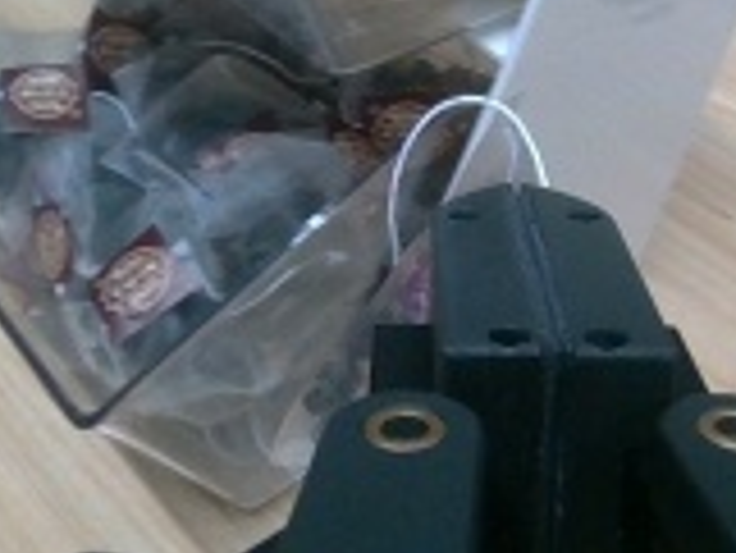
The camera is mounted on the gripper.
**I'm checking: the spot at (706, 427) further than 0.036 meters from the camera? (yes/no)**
yes

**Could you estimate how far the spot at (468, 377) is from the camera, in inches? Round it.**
3 inches

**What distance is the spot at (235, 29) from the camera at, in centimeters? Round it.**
25 centimeters

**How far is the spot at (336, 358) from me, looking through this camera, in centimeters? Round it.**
23 centimeters

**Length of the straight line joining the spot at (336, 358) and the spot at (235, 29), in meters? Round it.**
0.09 meters

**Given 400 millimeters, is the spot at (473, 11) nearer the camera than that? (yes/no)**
yes

